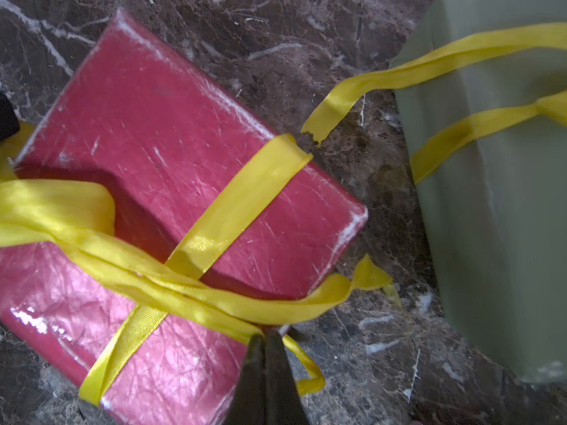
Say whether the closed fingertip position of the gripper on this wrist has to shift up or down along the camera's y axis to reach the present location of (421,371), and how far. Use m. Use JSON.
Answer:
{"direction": "down", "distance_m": 0.051}

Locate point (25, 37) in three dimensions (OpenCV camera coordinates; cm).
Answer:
(-21.5, -13.6, 17.9)

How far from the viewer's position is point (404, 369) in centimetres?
17.1

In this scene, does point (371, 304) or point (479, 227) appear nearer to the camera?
point (479, 227)

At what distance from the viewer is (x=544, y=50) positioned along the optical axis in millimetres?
109

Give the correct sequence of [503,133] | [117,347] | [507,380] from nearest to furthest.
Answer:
[117,347] < [503,133] < [507,380]

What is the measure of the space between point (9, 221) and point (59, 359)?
0.054 meters

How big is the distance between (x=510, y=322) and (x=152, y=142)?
17.0 centimetres

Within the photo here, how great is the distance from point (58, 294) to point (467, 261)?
7.40 inches

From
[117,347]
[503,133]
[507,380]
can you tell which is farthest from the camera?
[507,380]

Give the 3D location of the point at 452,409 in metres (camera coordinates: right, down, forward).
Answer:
(0.112, 0.123, 0.170)

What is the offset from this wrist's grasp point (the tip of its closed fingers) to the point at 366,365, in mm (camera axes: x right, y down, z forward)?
(64, 49, 76)

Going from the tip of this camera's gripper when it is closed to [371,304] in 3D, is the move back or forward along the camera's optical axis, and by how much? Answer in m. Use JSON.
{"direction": "forward", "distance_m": 0.077}

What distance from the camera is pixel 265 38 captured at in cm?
18.0

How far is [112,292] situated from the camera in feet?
0.296

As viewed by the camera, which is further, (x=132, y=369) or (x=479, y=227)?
(x=479, y=227)

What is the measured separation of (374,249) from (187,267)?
131 mm

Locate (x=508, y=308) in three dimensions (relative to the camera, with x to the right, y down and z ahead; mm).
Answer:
(97, 39, 112)

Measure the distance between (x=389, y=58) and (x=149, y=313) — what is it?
0.694ft

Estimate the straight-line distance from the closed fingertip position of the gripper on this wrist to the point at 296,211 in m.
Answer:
0.052

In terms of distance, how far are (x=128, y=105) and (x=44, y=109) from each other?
0.156 metres

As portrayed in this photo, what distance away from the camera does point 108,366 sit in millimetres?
88

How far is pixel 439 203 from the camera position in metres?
0.146

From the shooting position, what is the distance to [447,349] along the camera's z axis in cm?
17.2

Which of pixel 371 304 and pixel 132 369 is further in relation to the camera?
pixel 371 304

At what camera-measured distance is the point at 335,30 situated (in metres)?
0.180

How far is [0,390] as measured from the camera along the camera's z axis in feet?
0.557
